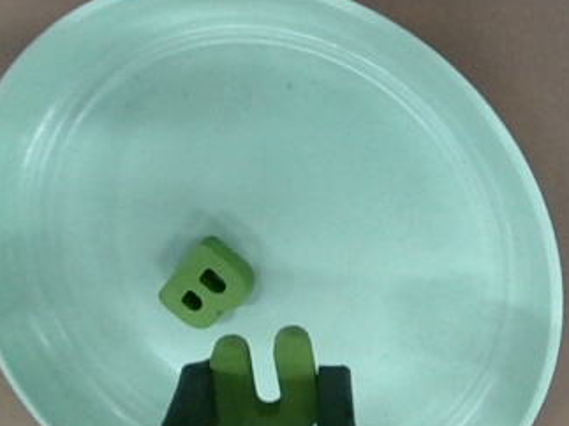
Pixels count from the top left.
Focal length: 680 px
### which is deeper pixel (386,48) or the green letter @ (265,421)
Pixel (386,48)

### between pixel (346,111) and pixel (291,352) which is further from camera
Pixel (346,111)

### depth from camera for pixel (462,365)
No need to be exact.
23 cm

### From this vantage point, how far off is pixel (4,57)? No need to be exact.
24 cm

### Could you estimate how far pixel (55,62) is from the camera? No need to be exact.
21 cm

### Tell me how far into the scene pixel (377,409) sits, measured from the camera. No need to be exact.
24 cm

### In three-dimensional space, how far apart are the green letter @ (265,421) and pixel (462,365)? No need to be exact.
10 cm

